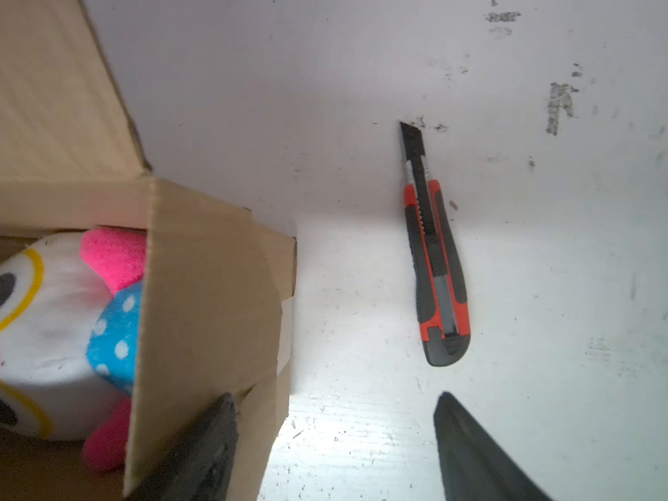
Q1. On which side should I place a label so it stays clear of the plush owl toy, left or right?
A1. right

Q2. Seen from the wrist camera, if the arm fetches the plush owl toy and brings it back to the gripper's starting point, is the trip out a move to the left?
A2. yes

